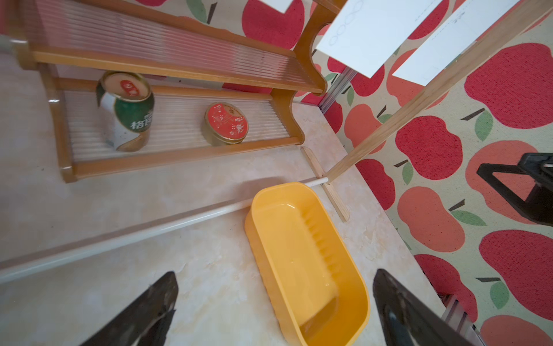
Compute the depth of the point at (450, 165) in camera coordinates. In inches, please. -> 21.0 inches
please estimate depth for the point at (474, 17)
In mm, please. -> 207 millimeters
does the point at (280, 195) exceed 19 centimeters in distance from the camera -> yes
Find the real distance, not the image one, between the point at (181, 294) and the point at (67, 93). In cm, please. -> 36.8 centimeters
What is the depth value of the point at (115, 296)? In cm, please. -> 23.2 centimeters
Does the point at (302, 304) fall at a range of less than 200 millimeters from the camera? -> no
